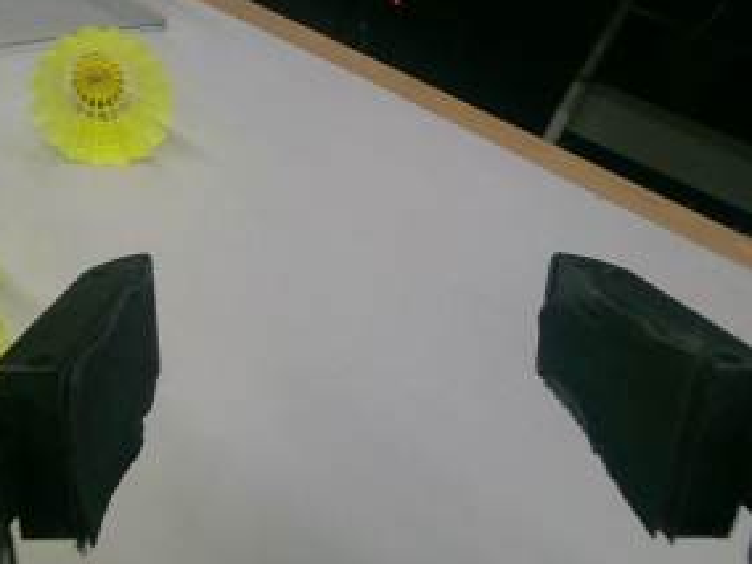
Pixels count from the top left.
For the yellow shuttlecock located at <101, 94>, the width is 6.3 centimetres.
